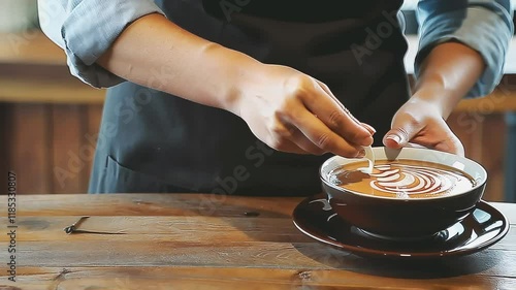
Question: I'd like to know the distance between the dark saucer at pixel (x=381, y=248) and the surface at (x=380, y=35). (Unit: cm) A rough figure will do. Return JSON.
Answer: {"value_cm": 32}

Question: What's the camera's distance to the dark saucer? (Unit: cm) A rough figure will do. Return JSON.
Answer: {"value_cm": 94}

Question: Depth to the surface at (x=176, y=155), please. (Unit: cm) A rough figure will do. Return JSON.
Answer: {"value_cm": 116}

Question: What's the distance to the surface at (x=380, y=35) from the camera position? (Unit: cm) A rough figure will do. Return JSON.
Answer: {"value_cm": 119}

